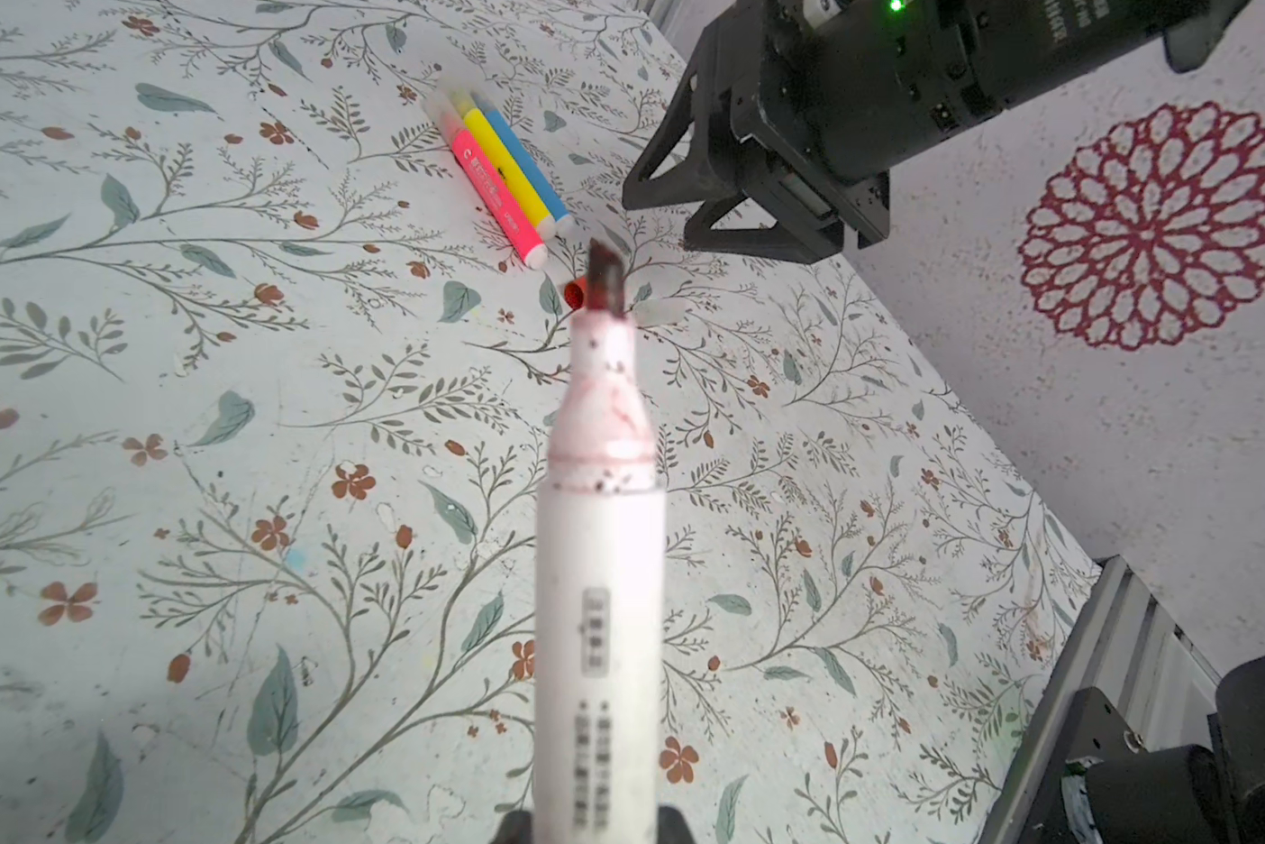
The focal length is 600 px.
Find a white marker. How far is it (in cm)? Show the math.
Position in the image: (604, 499)
Opposite edges: (536, 642), (660, 645)
Span in the image = √((660 − 536)² + (645 − 642)²) = 124 px
Physical span ≈ 1.5 cm
Distance = focal length × physical span / span in the image = 600 × 1.5 / 124 = 7.3 cm
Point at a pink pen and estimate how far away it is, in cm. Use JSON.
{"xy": [441, 113], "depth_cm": 38.4}
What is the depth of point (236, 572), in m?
0.21
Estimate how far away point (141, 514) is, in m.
0.20
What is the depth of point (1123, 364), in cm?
51.6
